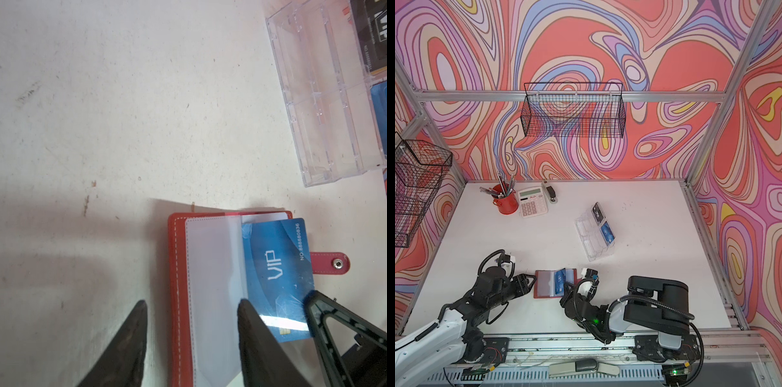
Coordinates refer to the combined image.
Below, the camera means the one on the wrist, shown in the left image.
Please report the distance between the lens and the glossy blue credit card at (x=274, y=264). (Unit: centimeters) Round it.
Looks like 17 cm.
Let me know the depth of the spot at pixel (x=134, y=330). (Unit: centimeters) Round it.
7 cm from the camera.
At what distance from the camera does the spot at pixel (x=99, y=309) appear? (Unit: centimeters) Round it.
Roughly 11 cm.
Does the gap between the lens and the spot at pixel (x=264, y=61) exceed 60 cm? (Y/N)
N
